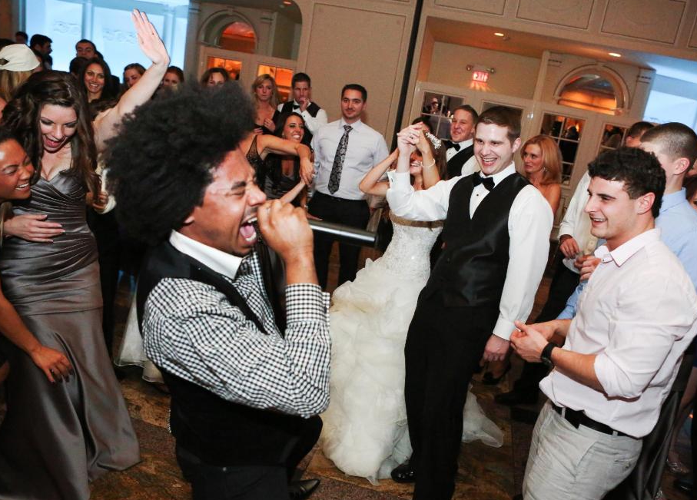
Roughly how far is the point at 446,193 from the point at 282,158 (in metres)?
1.97

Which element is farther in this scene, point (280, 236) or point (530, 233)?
point (530, 233)

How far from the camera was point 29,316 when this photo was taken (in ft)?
6.99

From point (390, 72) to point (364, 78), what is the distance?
366mm

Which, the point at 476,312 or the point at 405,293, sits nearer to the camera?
the point at 476,312

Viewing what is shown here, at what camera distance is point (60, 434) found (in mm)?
2182

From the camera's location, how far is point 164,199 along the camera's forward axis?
3.95ft

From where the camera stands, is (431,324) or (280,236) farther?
(431,324)

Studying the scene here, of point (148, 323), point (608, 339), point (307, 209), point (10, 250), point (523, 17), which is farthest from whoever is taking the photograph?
point (523, 17)

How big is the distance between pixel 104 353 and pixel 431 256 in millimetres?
2071

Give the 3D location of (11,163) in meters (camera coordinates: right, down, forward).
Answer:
(-1.14, -0.29, 1.93)

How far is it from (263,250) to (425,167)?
1.62 meters

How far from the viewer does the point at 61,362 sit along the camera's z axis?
214 cm

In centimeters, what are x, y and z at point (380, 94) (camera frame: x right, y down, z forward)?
(43, -214, 787)

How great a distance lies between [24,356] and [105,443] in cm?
53

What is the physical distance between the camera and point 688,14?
7263mm

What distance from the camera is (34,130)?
2.12 m

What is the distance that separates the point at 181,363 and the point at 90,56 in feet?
20.2

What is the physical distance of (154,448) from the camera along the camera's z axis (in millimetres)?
2593

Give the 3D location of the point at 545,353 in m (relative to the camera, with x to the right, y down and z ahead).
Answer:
(0.59, 0.31, 1.70)

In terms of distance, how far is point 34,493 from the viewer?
2.17 m

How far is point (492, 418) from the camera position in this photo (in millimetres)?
3300

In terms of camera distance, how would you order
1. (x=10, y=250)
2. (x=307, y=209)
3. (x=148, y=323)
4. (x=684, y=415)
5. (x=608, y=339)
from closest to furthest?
(x=148, y=323) → (x=608, y=339) → (x=10, y=250) → (x=684, y=415) → (x=307, y=209)
